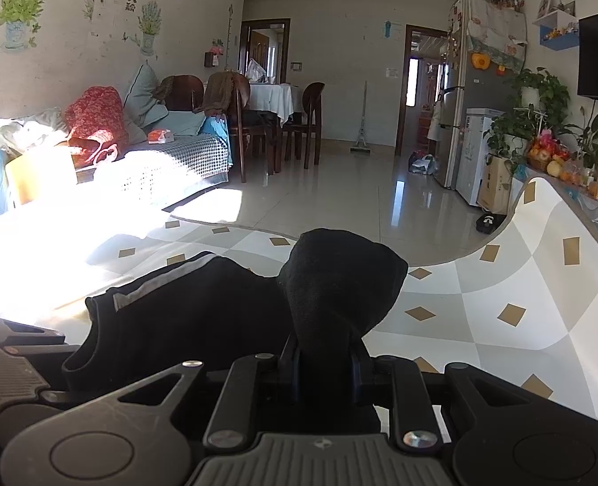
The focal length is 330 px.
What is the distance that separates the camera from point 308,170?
10.000 feet

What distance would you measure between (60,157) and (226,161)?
1.440m

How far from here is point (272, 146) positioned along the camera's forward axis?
107.20 inches

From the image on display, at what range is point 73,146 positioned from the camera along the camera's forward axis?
1.174 meters

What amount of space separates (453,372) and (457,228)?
2.010m

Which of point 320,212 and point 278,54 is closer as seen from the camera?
point 320,212

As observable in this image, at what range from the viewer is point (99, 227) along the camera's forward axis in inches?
32.33

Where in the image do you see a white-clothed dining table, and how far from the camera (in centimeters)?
(275, 93), 254.0 centimeters

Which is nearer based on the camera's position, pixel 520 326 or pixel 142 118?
pixel 520 326

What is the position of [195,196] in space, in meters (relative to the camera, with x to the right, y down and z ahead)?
(-0.663, -0.299, 2.029)

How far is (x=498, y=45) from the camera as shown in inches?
81.92

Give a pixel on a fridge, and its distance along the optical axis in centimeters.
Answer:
[462, 89], 233.9 centimeters

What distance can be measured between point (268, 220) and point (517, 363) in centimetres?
145.1

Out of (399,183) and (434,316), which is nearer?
(434,316)

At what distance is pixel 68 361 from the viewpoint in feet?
0.423

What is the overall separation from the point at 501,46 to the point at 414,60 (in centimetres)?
217.8

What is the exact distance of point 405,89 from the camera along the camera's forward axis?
4.182 m

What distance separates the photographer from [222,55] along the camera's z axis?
3.238 m

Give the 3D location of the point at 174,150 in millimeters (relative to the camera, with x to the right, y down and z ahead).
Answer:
(-690, -513, 1696)

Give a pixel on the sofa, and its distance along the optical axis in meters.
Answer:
(178, 155), 1.726 meters
